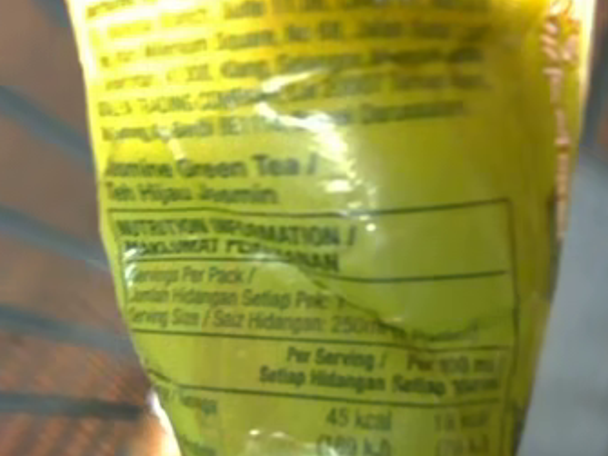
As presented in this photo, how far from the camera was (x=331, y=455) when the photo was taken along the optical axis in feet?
0.20

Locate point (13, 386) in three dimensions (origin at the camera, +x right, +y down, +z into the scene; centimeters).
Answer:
(-14.1, 7.7, 29.6)

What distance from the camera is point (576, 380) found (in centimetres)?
27.5

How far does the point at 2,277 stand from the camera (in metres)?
0.26

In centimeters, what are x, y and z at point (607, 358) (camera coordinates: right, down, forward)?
(14.7, 6.3, 27.3)

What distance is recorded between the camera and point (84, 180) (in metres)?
0.26

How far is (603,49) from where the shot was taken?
0.25 m

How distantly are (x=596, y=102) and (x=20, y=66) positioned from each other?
0.25m

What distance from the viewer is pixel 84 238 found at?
0.28 metres

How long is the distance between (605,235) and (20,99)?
0.27 m

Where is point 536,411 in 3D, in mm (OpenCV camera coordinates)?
(114, 90, 278)

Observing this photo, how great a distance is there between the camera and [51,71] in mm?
228

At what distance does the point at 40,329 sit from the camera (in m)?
0.29

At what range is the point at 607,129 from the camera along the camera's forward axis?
0.946 ft
